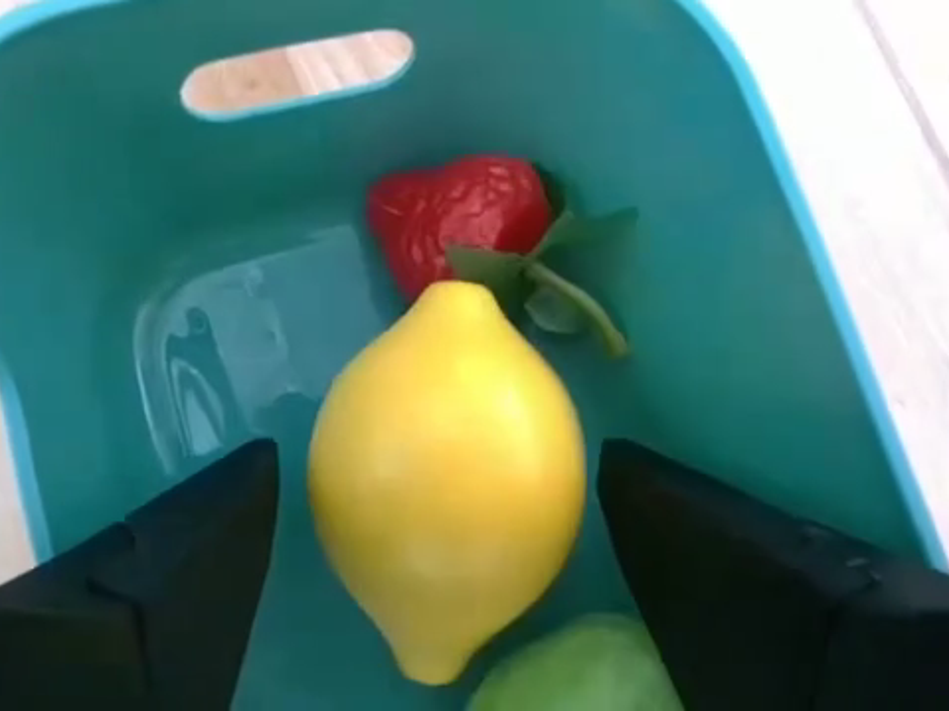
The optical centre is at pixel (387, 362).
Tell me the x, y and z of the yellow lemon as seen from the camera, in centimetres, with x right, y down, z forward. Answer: (0.8, 1.5, 8.5)
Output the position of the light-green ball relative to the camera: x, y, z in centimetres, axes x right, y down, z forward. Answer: (2.8, 4.4, 9.1)
